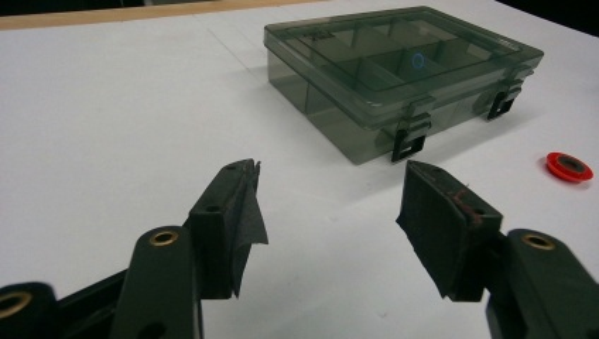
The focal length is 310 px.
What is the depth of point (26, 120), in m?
0.205
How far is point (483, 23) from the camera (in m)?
0.478
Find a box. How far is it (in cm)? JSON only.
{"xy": [387, 74], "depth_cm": 21.7}
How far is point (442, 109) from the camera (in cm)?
21.8
